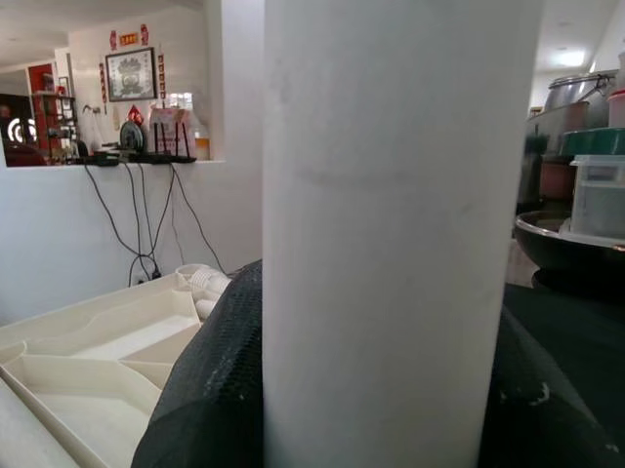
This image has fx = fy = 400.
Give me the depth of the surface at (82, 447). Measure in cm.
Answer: 27.8
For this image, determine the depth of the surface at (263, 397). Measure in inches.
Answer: 2.3
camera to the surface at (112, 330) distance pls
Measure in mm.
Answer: 458
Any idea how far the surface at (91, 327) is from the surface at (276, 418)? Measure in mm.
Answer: 472
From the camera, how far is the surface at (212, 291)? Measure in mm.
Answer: 517
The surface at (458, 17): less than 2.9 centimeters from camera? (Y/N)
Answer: N
